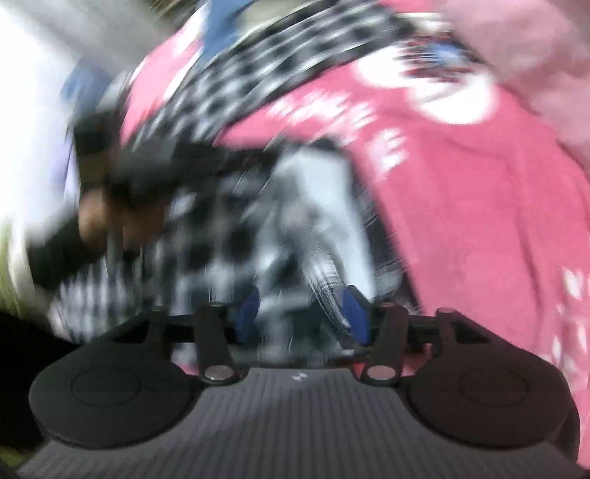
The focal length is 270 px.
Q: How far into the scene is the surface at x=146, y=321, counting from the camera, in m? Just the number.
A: 0.080
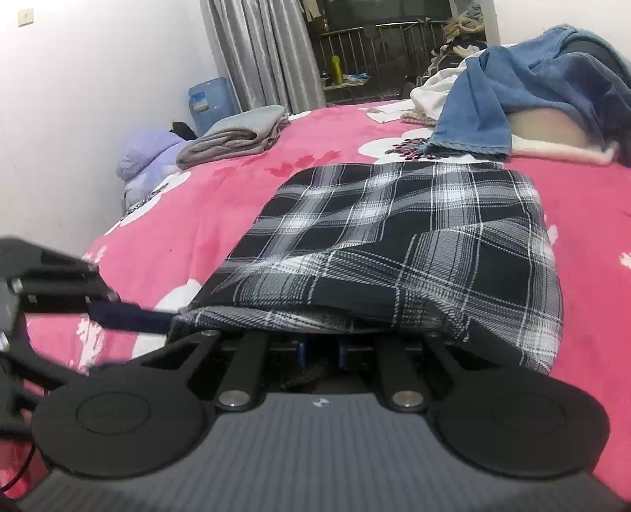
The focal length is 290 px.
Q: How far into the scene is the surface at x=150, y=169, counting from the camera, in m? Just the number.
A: 0.854
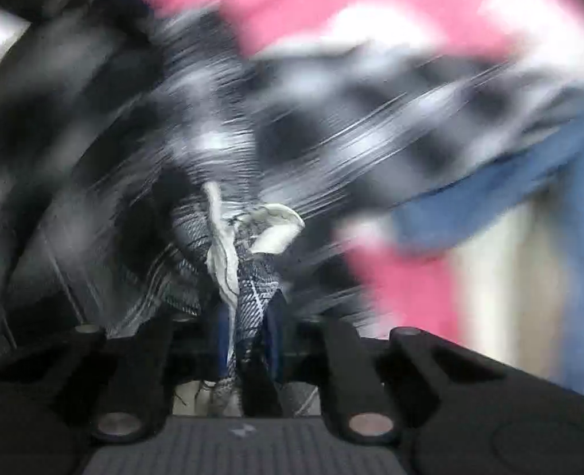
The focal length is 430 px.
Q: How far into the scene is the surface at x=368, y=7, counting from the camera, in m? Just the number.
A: 0.302
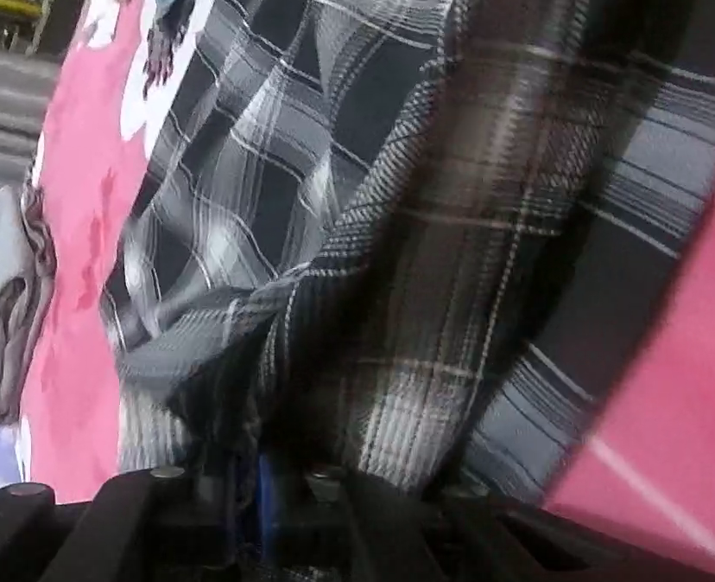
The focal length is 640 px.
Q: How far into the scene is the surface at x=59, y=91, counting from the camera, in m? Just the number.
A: 0.793
